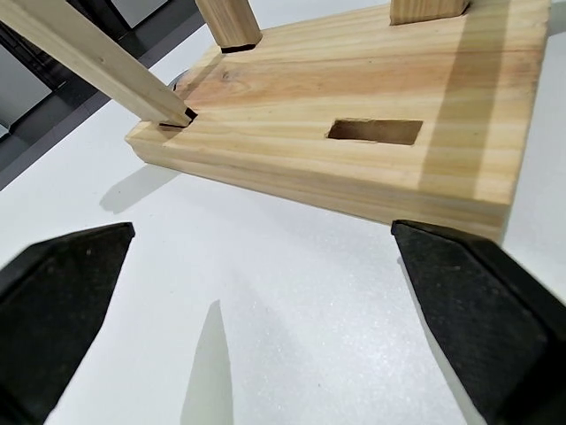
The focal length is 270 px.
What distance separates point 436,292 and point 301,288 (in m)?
0.060

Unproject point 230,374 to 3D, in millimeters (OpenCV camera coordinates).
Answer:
(-21, 63, 112)

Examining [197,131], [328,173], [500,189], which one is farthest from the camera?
[197,131]

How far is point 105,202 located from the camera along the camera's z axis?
0.786 ft

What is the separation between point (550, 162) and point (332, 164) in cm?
8.9

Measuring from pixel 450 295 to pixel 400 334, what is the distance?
3.5cm

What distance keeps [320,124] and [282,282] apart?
0.264 ft

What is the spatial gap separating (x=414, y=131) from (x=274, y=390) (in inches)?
4.61

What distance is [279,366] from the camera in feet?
0.347

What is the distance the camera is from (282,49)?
20.3cm

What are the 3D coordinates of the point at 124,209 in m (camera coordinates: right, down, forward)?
(-0.130, -0.012, 0.224)

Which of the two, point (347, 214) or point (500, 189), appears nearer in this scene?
point (500, 189)

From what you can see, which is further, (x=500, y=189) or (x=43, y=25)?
(x=43, y=25)

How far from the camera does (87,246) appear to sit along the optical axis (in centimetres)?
7.5

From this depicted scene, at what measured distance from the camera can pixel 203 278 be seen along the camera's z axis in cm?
14.7

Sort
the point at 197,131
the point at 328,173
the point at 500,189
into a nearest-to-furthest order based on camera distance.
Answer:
the point at 500,189 → the point at 328,173 → the point at 197,131

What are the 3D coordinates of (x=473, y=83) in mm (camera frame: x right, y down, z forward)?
(78, -56, 108)

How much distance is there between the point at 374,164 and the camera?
0.348 ft

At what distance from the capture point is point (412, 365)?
3.50 inches

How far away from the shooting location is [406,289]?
0.343 feet

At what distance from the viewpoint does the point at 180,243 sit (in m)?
0.172

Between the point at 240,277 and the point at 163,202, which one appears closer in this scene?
the point at 240,277

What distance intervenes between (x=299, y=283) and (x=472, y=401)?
7.3 centimetres
